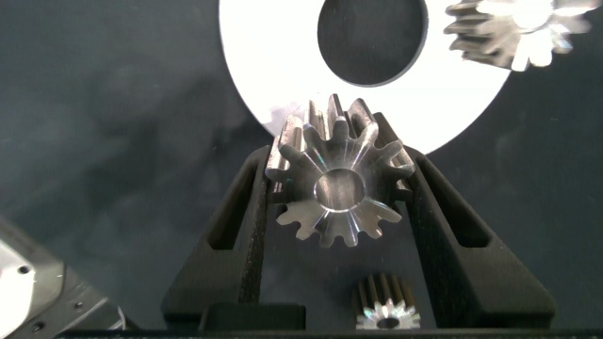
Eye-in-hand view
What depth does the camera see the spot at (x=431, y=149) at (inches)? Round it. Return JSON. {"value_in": 6}
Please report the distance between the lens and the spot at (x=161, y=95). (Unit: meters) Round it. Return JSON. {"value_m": 0.16}
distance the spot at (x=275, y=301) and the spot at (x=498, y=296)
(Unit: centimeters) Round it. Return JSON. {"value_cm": 18}
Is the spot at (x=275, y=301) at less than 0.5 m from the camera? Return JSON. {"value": true}
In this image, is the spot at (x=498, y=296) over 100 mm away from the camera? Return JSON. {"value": false}
